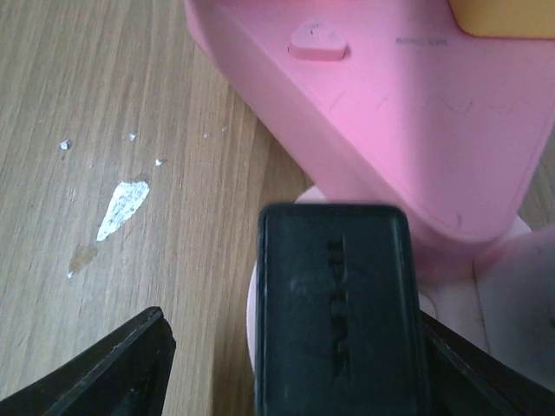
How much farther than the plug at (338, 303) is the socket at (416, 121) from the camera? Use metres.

0.033 m

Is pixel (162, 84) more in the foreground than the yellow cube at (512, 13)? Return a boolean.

False

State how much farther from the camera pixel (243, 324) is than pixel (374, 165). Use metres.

0.042 m

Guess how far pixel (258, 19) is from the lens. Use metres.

0.104 m

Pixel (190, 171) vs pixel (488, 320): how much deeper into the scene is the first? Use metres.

0.047 m

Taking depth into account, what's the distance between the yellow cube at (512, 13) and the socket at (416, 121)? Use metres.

0.054 m

